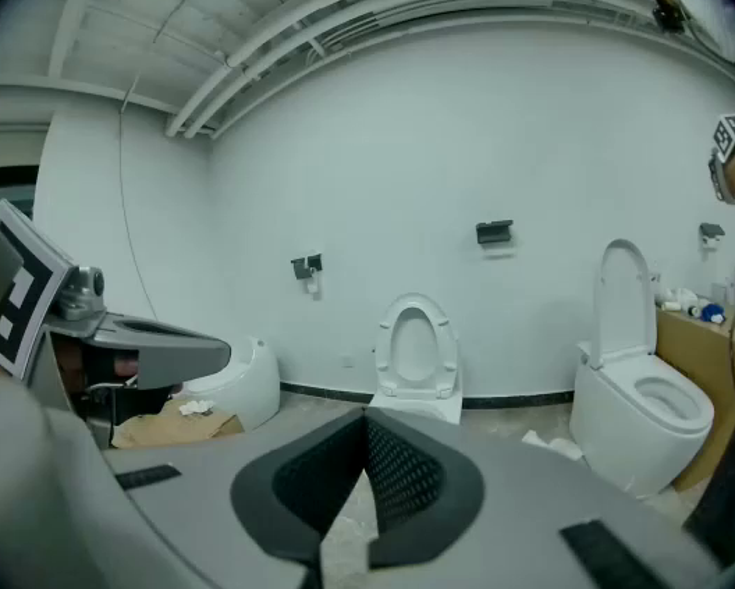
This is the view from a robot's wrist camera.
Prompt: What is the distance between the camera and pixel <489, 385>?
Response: 43.0 in

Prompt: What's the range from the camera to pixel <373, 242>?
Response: 47.0 in

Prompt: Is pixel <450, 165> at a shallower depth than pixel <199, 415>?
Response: No

